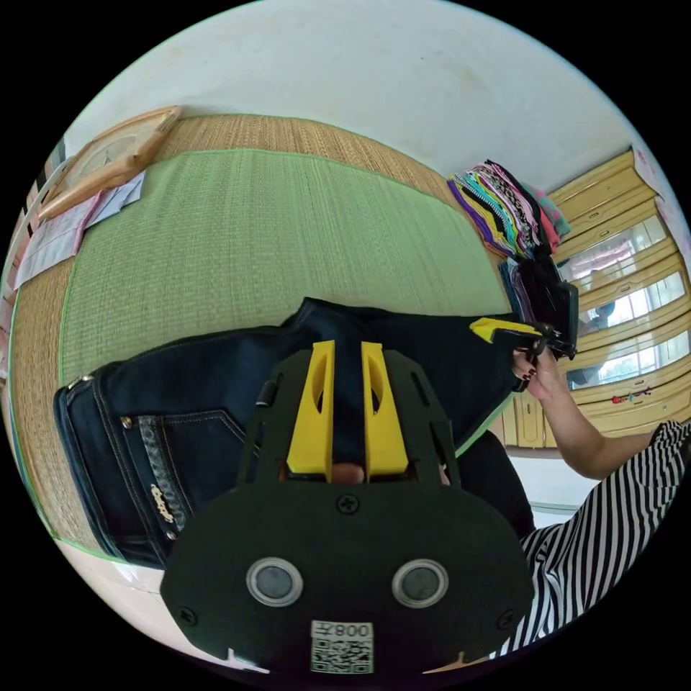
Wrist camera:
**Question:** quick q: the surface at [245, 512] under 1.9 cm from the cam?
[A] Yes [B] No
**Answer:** [B]

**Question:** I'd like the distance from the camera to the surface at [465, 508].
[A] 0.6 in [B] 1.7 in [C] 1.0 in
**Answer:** [B]

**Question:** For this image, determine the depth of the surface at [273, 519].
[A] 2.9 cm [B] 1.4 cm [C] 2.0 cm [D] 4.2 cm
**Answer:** [D]

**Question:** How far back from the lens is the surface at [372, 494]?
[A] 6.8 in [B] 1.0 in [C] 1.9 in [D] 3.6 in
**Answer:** [C]

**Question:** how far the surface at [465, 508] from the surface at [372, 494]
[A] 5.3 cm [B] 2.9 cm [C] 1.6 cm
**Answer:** [B]

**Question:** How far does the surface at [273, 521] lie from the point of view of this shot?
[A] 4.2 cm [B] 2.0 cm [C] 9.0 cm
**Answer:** [A]

